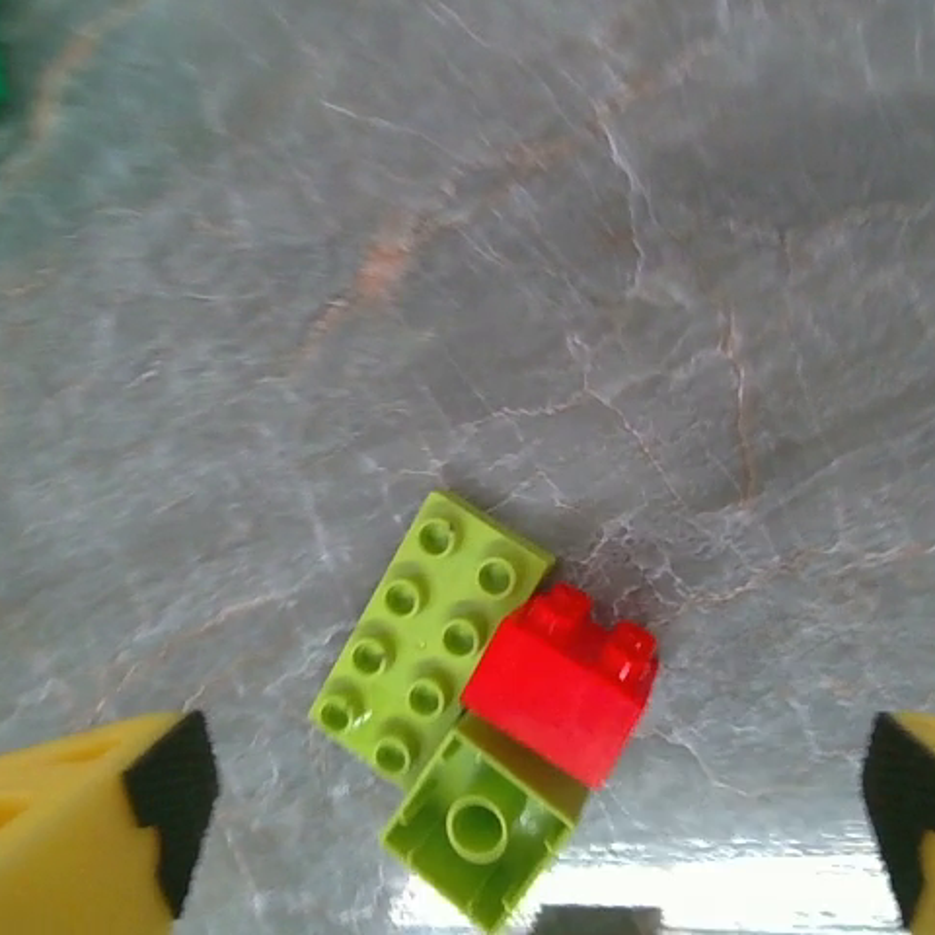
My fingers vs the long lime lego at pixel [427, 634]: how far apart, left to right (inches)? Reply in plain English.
In the left-right direction, the long lime lego at pixel [427, 634] is displaced from the claw by 1.0 in left.
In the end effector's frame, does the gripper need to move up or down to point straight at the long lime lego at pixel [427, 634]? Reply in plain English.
To aim directly at the long lime lego at pixel [427, 634], the end effector must shift, in its own frame, down.
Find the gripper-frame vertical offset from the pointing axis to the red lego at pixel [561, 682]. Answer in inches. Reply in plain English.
The up/down move of the end effector in its own frame that lines it up with the red lego at pixel [561, 682] is 1.1 in down.
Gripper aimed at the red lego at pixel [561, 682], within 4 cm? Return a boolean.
true
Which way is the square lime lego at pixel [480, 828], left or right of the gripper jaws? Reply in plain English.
The side of the gripper that the square lime lego at pixel [480, 828] is on is the left.
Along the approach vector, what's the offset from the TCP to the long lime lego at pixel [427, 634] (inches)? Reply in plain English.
Measured along the approach axis, the fingertips are short of the long lime lego at pixel [427, 634] by 2.7 in.
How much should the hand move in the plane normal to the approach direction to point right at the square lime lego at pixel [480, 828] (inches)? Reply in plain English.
In the tool frame, pointing the fingers straight at the square lime lego at pixel [480, 828] calls for a shift of 0.5 in left and 2.7 in down.
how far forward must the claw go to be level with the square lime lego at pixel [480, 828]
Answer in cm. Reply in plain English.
Counting only the direction the gripper points, the square lime lego at pixel [480, 828] is ahead of the jaw tips by 4.2 cm.
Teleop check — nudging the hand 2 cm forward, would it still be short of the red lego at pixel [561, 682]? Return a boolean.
true
